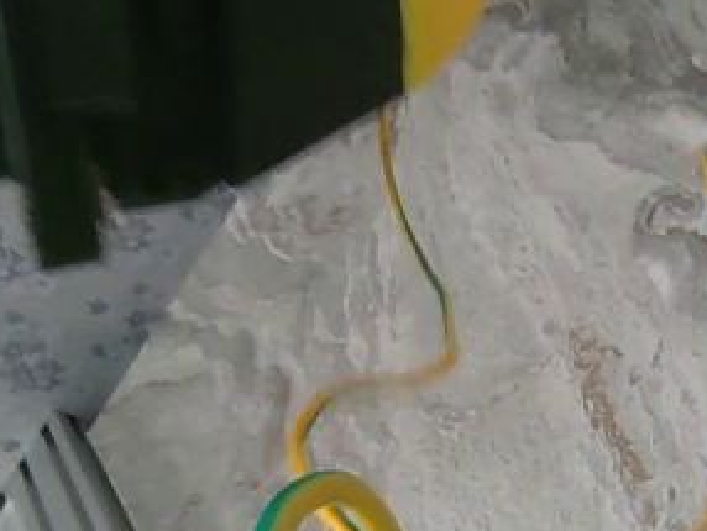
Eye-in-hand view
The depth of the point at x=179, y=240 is 0.684 metres.
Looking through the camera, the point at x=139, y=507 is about 0.538 metres away.
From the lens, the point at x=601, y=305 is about 0.364 metres away.
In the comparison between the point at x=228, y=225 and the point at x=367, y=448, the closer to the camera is the point at x=367, y=448.
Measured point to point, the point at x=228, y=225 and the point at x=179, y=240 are 0.083 metres apart.
